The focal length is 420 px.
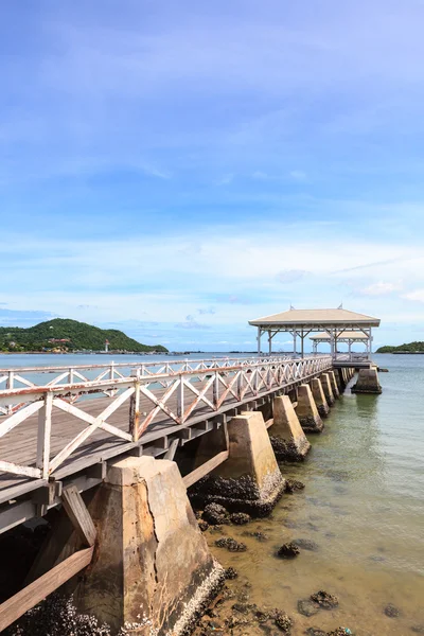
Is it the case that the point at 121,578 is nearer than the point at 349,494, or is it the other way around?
the point at 121,578

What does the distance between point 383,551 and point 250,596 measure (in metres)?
3.13

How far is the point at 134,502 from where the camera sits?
209 inches

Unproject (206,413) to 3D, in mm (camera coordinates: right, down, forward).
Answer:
(-122, 2005, 8773)

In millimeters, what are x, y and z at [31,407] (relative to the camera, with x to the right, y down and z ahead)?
(-1833, 908, 4258)

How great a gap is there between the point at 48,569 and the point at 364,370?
34.8m

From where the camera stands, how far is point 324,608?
612 centimetres

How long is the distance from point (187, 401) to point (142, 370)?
2715 mm

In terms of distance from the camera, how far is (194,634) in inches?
213

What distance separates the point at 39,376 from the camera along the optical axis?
60125 millimetres

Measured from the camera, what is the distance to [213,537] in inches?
323

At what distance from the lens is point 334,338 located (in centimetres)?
3622

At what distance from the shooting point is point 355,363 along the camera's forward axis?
35344 mm

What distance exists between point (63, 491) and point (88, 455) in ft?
1.97

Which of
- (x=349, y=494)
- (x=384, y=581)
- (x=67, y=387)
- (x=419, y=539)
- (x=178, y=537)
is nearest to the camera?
(x=67, y=387)

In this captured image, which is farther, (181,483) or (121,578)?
(181,483)

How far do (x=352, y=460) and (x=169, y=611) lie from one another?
35.0 feet

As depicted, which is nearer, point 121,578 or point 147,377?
point 121,578

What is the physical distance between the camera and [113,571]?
497 cm

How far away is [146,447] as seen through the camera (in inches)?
260

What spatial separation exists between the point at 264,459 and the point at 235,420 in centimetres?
121

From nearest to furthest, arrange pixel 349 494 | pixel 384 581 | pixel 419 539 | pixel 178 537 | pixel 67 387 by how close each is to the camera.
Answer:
pixel 67 387 < pixel 178 537 < pixel 384 581 < pixel 419 539 < pixel 349 494

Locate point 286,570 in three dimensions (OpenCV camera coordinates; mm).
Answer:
(1261, 4265, 7082)
